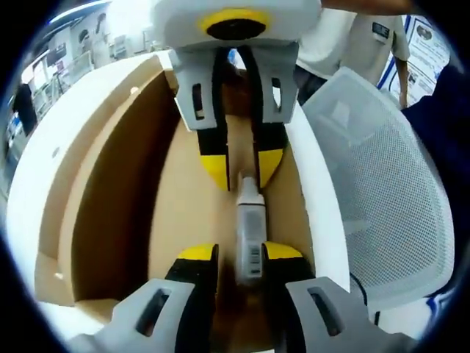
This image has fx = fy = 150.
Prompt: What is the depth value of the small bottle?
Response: 14.3 centimetres

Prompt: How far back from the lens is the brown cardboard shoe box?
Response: 13.9 centimetres

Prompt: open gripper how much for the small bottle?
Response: 2.5 centimetres

